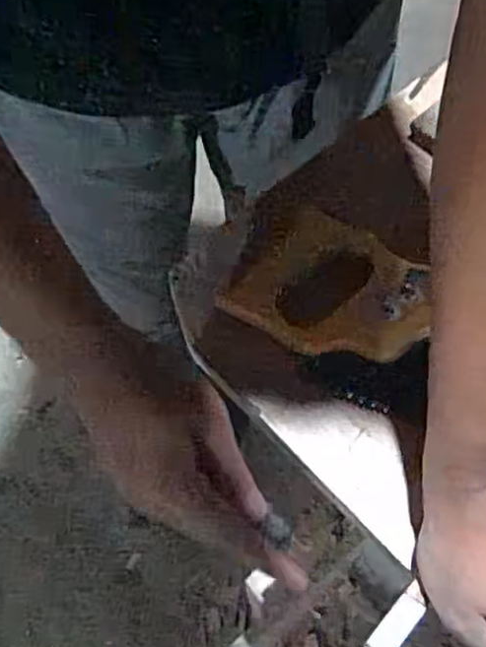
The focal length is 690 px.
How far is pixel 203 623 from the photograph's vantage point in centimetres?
104.5

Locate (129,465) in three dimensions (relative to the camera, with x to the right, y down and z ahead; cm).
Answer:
(-19.7, 25.2, 118.7)

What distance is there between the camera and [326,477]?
1.371 ft

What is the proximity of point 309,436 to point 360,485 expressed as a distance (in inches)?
1.73

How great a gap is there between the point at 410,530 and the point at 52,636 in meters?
0.857

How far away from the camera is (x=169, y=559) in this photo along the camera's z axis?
109.7cm

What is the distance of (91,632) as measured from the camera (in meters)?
1.051

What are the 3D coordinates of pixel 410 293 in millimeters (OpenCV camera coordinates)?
(107, -16, 447)

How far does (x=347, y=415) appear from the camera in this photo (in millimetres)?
433

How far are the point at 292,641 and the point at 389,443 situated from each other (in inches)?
28.69

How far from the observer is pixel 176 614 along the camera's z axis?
1.054 m

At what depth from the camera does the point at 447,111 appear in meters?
0.300

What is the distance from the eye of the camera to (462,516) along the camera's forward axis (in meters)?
0.348

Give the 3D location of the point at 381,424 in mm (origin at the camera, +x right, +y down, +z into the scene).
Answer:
(87, 65, 425)

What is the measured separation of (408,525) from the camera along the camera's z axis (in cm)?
39.7
